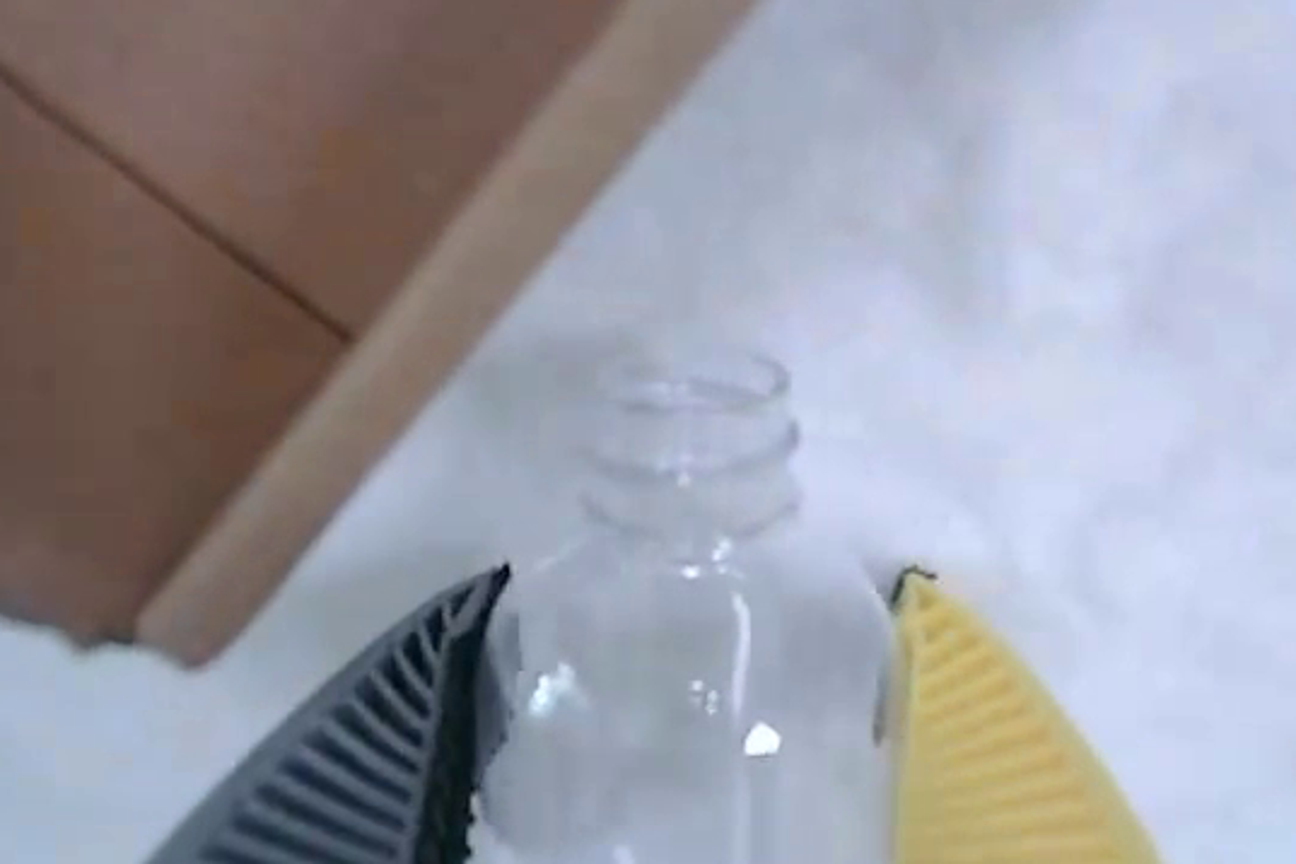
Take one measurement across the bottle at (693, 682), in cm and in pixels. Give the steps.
Physical size ≈ 4.0 cm
Edge pixels: (486, 682), (891, 682)
Size in pixels = 891 - 486 = 405 px
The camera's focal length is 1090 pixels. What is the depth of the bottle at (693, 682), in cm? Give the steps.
Distance from the camera = focal length × physical size / size in pixels = 1090 × 4.0 / 405 = 10.8 cm
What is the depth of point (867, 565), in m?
0.124
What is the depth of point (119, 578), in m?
0.073
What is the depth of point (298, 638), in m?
0.133
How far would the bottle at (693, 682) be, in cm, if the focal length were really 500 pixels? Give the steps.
Distance from the camera = focal length × physical size / size in pixels = 500 × 4.0 / 405 = 4.9 cm
